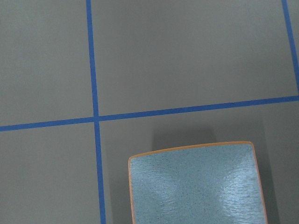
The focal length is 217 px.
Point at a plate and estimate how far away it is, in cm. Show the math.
Pixel: (196, 184)
Endpoints: (129, 187), (261, 182)
Apparent size = √((261 − 129)² + (187 − 182)²) = 132 px
True size ≈ 21.1 cm
Depth = focal length × true size ÷ apparent size = 217 × 21.1 ÷ 132 = 34.7 cm
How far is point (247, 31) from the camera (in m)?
0.440
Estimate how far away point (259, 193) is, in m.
0.341
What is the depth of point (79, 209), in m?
0.413
